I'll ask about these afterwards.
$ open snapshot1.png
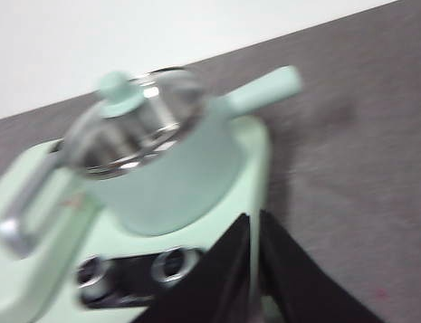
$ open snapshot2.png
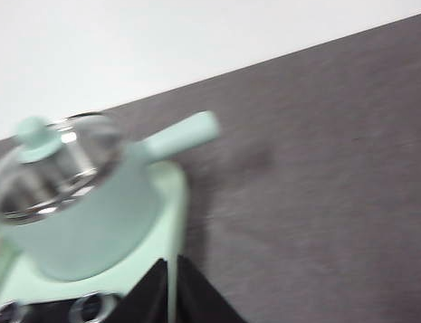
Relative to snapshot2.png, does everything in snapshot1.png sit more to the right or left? Right.
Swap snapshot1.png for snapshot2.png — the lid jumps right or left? Left.
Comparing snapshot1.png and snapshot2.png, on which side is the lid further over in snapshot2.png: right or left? Left.
